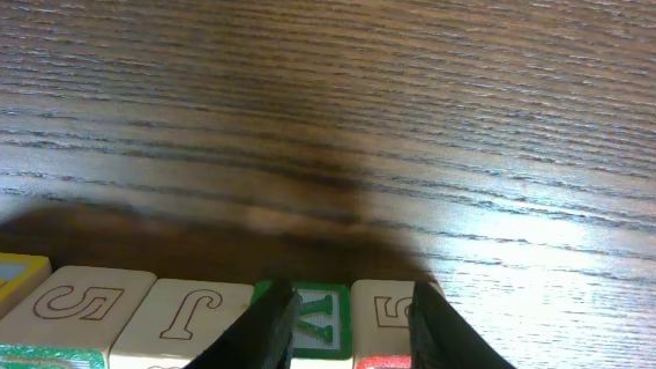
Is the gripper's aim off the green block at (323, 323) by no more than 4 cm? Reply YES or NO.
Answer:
YES
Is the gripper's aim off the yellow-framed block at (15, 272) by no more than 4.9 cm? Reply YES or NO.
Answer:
NO
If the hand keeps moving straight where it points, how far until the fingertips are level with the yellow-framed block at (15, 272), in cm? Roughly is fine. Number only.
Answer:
1
